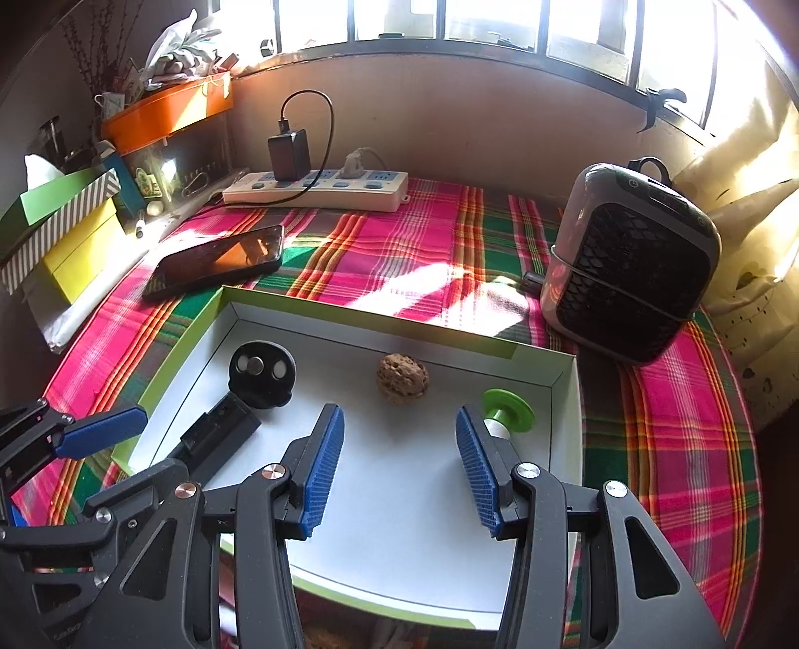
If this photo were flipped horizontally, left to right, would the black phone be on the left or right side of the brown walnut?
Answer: right
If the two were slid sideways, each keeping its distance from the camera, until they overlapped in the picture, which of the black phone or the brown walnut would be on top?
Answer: the brown walnut
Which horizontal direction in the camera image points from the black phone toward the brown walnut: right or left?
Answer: right
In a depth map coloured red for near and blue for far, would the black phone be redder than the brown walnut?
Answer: no
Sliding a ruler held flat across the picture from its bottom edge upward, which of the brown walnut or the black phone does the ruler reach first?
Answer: the brown walnut
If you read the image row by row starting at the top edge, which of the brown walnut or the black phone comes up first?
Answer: the black phone
